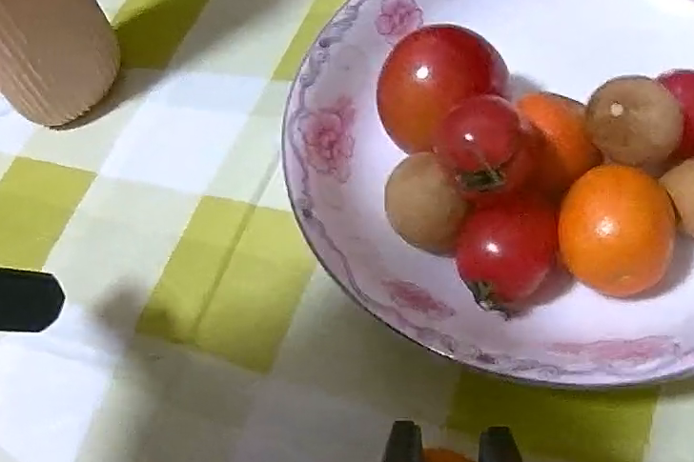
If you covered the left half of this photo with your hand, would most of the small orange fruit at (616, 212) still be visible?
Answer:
yes
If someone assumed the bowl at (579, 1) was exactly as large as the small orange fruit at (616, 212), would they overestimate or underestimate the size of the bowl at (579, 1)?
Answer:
underestimate
